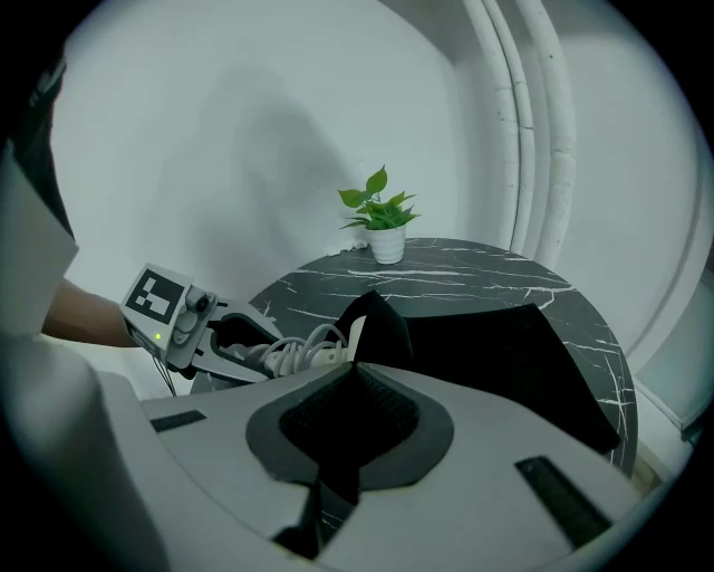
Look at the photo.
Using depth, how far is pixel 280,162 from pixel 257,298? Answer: 15.5 inches
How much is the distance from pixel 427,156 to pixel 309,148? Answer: 18.6 inches
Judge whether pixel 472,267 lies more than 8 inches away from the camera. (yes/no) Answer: yes
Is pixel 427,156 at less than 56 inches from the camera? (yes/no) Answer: yes
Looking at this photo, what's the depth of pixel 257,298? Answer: 16.4 inches
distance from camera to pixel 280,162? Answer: 15.7 inches
